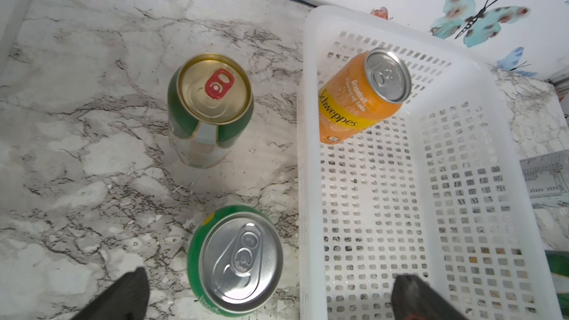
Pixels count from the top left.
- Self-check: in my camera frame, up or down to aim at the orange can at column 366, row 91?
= up
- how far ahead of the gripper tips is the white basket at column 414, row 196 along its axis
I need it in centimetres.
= 22.7
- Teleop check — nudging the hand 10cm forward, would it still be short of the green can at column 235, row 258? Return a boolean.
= False
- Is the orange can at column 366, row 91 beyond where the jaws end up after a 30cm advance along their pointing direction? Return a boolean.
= False
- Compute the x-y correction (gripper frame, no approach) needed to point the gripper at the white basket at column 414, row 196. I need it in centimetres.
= 19.8 to the right, 14.5 down
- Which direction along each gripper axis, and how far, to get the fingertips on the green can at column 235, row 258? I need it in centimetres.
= 2.0 to the left, 4.6 down, 5.0 forward
